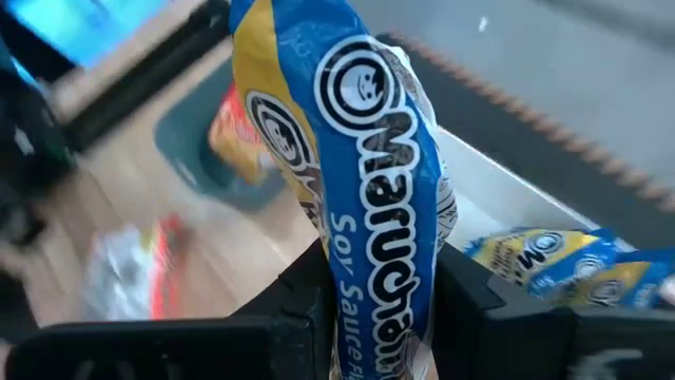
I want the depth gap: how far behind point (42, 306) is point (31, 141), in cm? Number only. 6.3
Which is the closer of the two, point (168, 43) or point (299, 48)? point (299, 48)
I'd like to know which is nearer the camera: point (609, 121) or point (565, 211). point (565, 211)
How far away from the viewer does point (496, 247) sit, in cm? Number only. 24.7
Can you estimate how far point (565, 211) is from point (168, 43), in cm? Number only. 58.1
